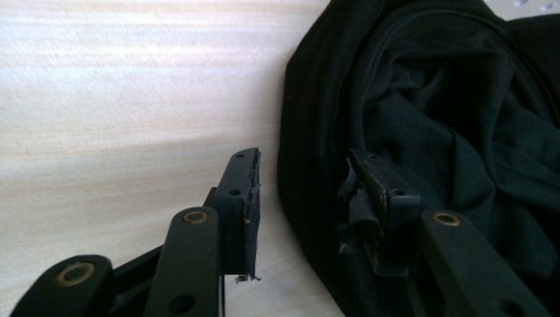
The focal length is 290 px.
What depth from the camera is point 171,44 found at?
140 millimetres

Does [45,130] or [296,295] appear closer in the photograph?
[45,130]

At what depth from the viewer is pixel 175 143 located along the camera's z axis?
0.443 feet

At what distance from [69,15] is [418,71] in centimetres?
17.6

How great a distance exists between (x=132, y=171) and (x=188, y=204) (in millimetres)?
28

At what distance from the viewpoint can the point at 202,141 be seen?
140 mm

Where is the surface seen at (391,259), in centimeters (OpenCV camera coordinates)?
(3.0, 2.7, 7.7)

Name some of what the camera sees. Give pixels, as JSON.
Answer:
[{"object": "black cap", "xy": [421, 112]}]

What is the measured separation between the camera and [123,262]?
0.393ft

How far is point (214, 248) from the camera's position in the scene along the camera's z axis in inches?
2.38

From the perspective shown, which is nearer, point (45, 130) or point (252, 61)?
point (45, 130)

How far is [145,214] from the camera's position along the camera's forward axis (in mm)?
126

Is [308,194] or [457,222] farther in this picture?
[308,194]

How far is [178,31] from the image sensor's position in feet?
0.47

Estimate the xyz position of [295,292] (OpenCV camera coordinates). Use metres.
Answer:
(0.008, 0.070, 0.149)

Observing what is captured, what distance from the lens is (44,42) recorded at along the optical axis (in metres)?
0.12

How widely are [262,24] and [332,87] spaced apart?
0.252ft

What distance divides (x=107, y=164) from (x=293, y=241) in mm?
96
